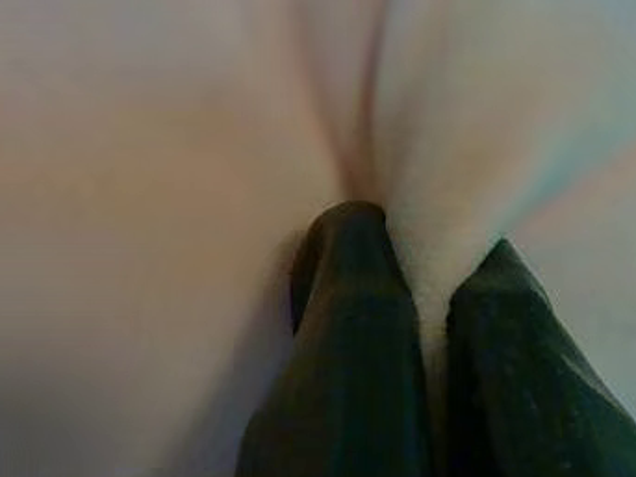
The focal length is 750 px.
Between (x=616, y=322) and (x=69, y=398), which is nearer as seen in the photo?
(x=69, y=398)

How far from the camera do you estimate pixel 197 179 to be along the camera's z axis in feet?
0.32

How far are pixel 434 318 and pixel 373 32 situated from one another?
0.05 meters

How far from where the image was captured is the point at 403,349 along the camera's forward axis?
6.3 centimetres

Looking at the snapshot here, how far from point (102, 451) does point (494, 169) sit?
55 millimetres

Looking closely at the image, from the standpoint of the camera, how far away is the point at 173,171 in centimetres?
9.5

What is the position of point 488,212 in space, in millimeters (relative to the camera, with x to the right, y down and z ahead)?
(19, -3, 85)

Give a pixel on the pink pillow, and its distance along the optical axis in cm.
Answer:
(132, 90), 9.9 cm

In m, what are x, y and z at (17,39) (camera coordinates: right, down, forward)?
(-0.038, -0.025, 0.096)

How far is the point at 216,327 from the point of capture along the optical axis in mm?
93

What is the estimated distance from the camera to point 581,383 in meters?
0.07

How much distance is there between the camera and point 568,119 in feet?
0.33

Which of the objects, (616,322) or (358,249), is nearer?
(358,249)

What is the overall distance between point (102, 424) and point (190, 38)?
53 mm

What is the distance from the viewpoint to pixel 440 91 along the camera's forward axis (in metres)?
0.10

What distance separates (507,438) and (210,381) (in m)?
0.04

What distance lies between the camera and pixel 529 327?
0.227ft
